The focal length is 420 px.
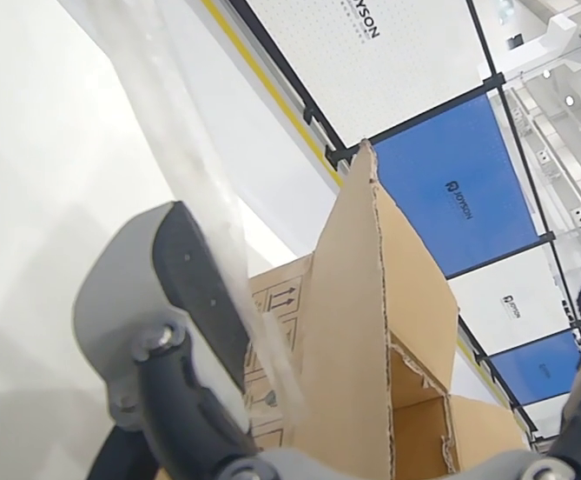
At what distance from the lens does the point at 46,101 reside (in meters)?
0.398

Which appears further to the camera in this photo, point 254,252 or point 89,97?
point 254,252

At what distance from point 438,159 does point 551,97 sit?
8495 mm

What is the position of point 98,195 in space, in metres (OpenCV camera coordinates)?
(-0.165, -0.040, 0.410)

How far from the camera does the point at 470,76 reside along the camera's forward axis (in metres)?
2.119

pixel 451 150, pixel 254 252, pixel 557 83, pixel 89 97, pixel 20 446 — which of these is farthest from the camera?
pixel 557 83

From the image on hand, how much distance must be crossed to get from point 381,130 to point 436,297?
6.933 ft

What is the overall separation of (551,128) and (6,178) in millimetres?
10666

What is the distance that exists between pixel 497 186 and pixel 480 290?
3.670 ft

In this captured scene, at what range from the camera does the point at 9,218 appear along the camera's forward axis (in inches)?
13.49

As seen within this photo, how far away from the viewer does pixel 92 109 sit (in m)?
0.437

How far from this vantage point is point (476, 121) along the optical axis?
229.9cm

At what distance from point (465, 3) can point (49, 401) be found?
88.67 inches

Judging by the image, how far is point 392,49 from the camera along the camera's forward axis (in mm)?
2093

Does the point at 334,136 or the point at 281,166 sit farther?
the point at 334,136

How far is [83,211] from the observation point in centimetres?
39.3

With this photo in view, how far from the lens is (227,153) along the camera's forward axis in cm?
178.7

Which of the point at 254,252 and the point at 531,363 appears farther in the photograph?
the point at 531,363

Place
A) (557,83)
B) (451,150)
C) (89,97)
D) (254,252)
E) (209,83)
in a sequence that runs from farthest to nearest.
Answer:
(557,83) → (451,150) → (209,83) → (254,252) → (89,97)

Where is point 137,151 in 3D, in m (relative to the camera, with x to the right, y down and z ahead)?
(-0.153, -0.091, 0.465)

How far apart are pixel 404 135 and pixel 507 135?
25.76 inches

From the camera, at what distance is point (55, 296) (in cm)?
34.9

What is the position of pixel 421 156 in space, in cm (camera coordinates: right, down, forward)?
(81.9, -52.8, 252.9)
